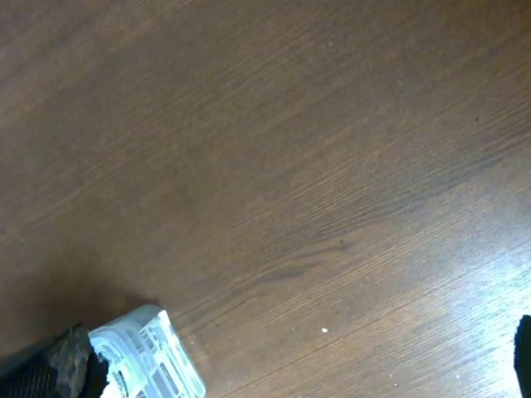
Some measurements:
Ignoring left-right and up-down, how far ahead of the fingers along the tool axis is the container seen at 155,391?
0.153 metres
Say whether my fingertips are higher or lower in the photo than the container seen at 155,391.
higher
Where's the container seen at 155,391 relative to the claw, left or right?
left
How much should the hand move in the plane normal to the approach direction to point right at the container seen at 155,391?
0.104 metres to the left and 0.200 metres down
